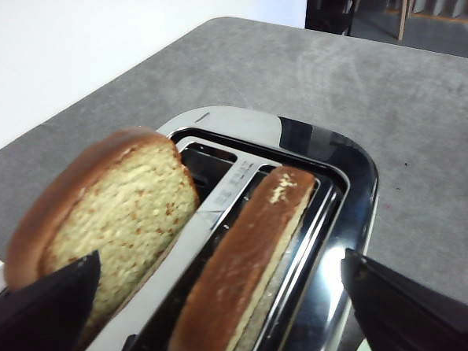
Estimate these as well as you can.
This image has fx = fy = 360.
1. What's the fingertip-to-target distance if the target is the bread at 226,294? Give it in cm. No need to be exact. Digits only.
2
